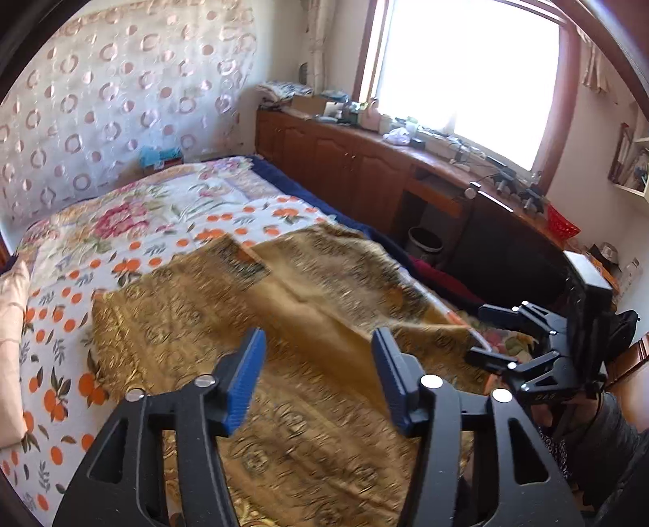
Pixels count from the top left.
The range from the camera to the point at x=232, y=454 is 5.8 inches.
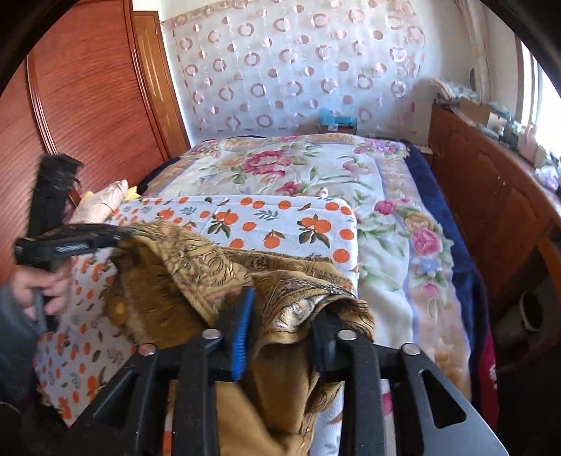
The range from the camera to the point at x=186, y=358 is 2.4 inches.
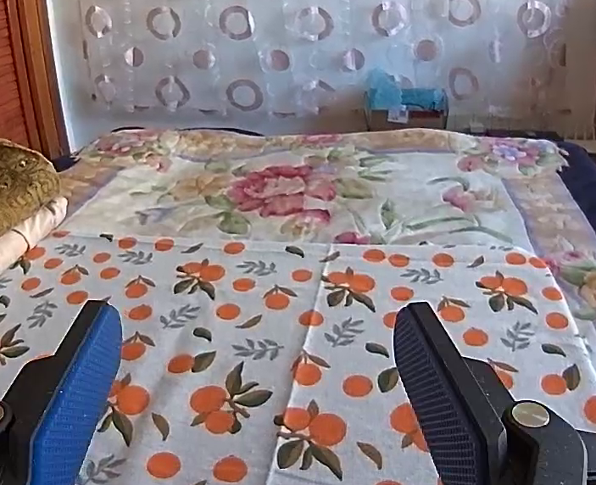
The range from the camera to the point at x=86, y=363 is 3.8 inches.
